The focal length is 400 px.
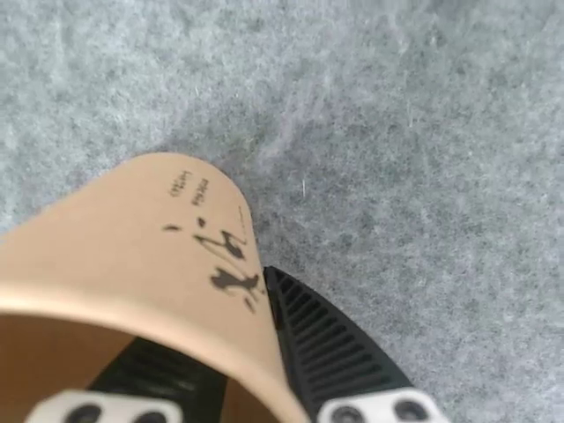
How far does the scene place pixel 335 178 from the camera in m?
0.14

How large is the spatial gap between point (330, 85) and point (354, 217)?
4.6 cm

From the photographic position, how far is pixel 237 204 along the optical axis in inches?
4.87

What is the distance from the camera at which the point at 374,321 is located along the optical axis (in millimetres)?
147

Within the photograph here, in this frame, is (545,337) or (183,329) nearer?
(183,329)

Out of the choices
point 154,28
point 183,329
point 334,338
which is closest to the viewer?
point 183,329

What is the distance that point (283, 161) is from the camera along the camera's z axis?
13.7 centimetres

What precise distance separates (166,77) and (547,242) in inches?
5.86

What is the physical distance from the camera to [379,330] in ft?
0.48

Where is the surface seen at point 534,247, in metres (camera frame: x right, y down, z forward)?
(0.091, 0.013, 0.148)

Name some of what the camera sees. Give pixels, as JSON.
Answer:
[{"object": "paper cup", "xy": [123, 256]}]

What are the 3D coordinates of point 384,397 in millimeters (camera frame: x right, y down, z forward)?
(18, 35, 75)

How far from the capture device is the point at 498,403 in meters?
0.16

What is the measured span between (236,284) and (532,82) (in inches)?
5.01

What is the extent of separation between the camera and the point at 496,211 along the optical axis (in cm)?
14.5

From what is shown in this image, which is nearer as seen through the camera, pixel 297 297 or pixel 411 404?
pixel 411 404

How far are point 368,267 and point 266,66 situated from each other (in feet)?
0.26

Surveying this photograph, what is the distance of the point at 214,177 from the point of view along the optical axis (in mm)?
127
